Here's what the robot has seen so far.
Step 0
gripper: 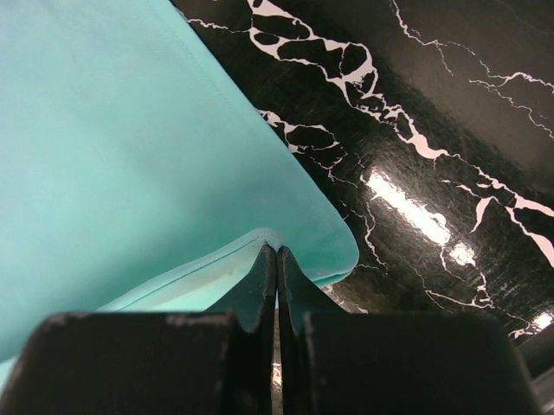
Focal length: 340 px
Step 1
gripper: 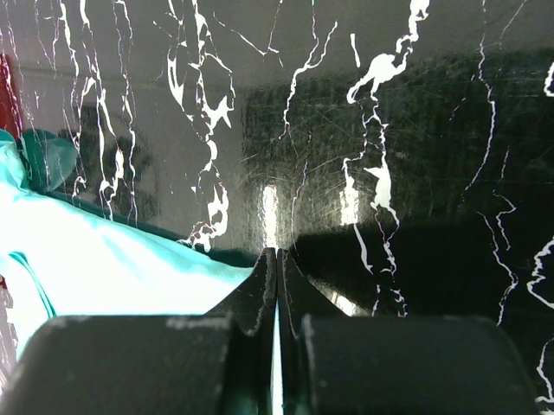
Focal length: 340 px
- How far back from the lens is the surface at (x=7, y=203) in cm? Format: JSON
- {"estimate_cm": 38.3}
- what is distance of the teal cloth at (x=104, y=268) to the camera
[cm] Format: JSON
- {"estimate_cm": 26.6}
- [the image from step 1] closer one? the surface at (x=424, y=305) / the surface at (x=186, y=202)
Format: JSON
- {"estimate": "surface at (x=424, y=305)"}
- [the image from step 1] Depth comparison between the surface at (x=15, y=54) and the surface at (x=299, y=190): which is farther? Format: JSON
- {"estimate": "surface at (x=15, y=54)"}
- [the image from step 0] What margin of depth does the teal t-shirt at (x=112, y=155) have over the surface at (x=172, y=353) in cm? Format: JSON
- {"estimate_cm": 19.4}
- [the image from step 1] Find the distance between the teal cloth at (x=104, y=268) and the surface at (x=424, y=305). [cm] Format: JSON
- {"estimate_cm": 24.0}
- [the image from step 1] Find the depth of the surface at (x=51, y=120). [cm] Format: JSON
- {"estimate_cm": 30.6}
